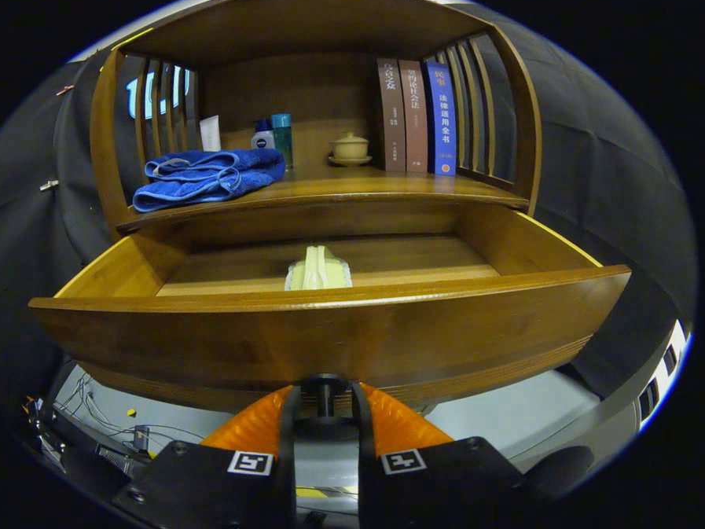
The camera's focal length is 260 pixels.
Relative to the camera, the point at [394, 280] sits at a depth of 0.305 m.
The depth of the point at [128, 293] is 0.216 m.
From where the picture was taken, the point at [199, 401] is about 0.121 m away.
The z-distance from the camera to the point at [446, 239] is 0.408 m.
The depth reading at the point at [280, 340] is 0.107 m.
